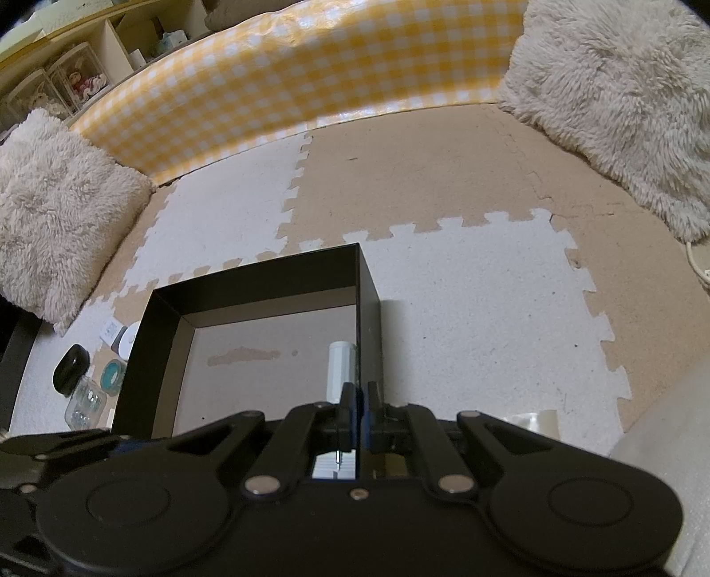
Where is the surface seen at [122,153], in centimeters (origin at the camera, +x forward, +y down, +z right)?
(48.1, -31.1, -48.6)

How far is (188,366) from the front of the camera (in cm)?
28.6

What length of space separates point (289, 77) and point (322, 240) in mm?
297

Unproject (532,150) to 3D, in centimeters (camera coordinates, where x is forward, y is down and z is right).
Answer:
(34.1, -19.7, 21.2)

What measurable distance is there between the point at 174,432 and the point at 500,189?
40.3 cm

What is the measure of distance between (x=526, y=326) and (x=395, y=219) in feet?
0.550

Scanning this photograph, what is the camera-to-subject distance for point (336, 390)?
204 mm

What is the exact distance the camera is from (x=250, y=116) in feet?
1.543

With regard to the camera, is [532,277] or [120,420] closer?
[120,420]

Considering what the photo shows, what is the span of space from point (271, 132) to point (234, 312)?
38.9cm

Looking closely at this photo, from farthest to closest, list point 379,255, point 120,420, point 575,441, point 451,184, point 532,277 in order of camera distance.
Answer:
point 451,184, point 379,255, point 532,277, point 120,420, point 575,441

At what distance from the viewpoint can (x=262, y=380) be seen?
0.258 m

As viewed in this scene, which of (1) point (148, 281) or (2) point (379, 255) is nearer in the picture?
(2) point (379, 255)

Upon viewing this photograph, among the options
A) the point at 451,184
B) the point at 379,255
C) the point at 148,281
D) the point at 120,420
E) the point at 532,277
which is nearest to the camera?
the point at 120,420

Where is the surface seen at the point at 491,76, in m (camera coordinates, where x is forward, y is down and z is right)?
(0.401, -0.367, 0.203)

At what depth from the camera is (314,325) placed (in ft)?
0.897

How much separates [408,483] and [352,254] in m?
0.186

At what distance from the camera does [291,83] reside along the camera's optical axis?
41.4 centimetres

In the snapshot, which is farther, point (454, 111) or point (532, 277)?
point (454, 111)

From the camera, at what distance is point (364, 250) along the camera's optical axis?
12.29 inches

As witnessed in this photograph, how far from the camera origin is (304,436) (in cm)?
7.3

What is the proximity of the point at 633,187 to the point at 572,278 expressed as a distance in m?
0.166

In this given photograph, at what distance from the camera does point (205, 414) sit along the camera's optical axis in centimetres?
25.2
